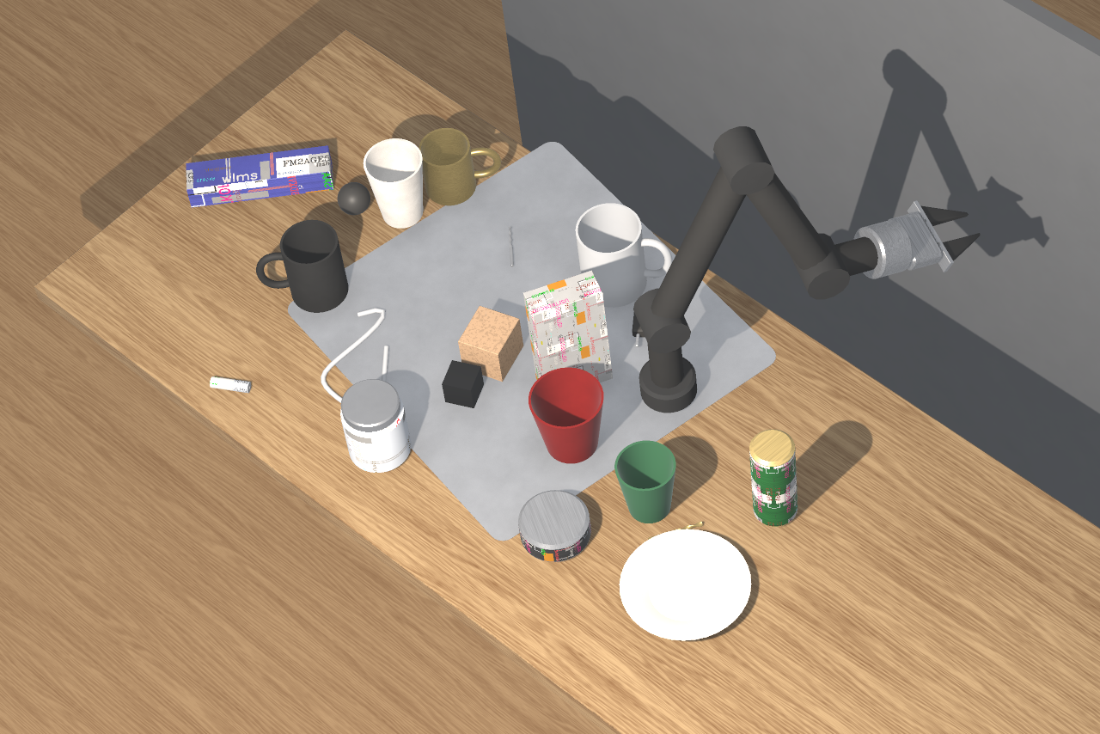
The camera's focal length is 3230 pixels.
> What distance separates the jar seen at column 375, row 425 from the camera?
Looks like 13 ft.
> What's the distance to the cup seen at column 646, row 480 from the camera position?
It's 13 ft away.
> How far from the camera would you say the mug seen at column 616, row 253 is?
About 13 ft.
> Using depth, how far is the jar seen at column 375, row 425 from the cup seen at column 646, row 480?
1 ft
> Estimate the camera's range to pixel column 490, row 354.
It's about 13 ft away.
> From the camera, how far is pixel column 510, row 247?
It's roughly 14 ft from the lens.
